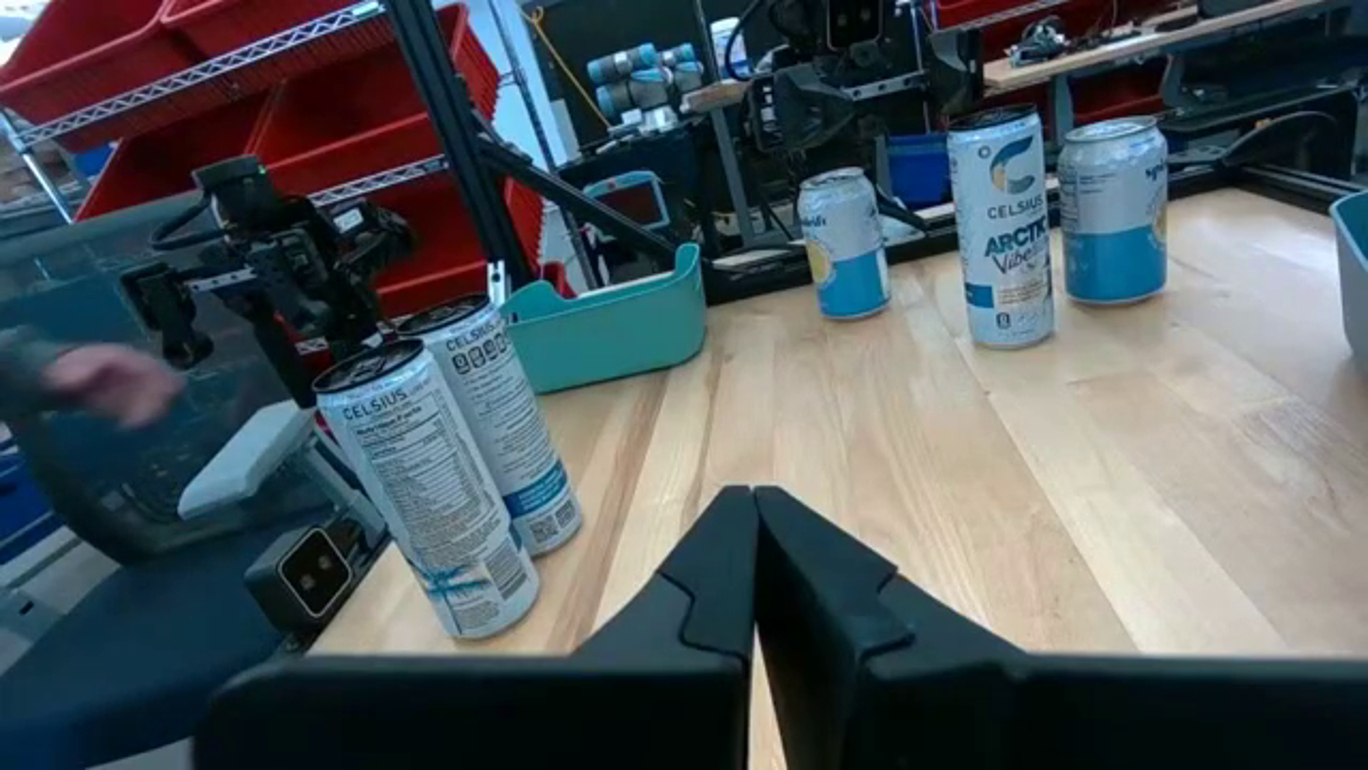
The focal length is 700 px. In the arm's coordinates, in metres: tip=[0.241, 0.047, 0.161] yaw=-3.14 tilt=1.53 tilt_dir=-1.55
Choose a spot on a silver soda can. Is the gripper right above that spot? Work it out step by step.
Silver soda can: at (995, 140)
Going straight down, the gripper lands: below the picture
Gap right in the picture: about 0.184 m
Gap up in the picture: about 0.366 m
Picture right, in the arm's axes = (cos(yaw), sin(yaw)) = (cos(-3.14), sin(-3.14)) = (-1.000, -0.002)
Picture up, in the arm's axes = (-sin(yaw), cos(yaw)) = (0.002, -1.000)
Move = gap right * picture right + gap up * picture up = 0.184 * (-1.000, -0.002) + 0.366 * (0.002, -1.000) = (-0.183, -0.366) m
Goal = tip + move = (0.241, 0.047) + (-0.183, -0.366) = (0.058, -0.319) m
Distance to move = sqrt((-0.183)^2 + (-0.366)^2) = 0.409 m
Lined up (within 0.02 m)? 0.409 >= 0.02, so no
